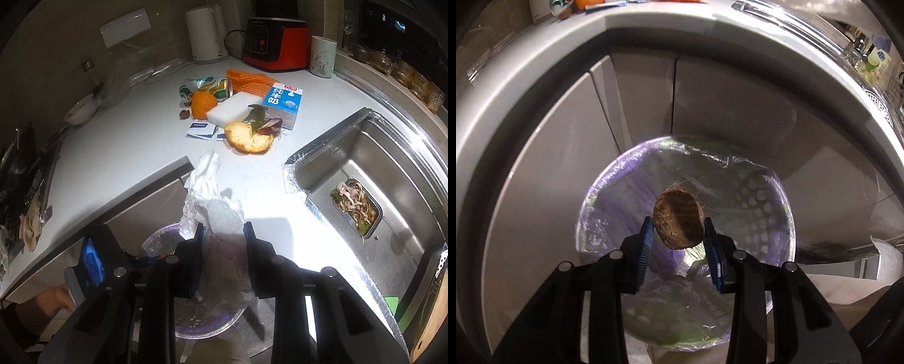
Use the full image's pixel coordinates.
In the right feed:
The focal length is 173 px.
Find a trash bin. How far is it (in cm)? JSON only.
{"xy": [778, 213], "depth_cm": 19.8}
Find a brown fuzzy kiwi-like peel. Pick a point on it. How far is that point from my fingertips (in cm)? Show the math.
Where the fingertips would meet: pixel (676, 227), depth ~ 13.1 cm
Brown fuzzy kiwi-like peel: pixel (678, 219), depth ~ 10.3 cm
Forward = object depth - fingertip depth = 10.3 - 13.1 = -2.8 cm
Right of the fingertips ~ 0.1 cm
Down from the fingertips ~ -1.2 cm
Straight-line distance = sqrt(forward**2 + right**2 + down**2) = sqrt((-2.8)**2 + 0.1**2 + (-1.2)**2) = 3.0 cm
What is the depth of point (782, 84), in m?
0.119
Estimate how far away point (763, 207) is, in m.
0.223
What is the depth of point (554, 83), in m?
0.098
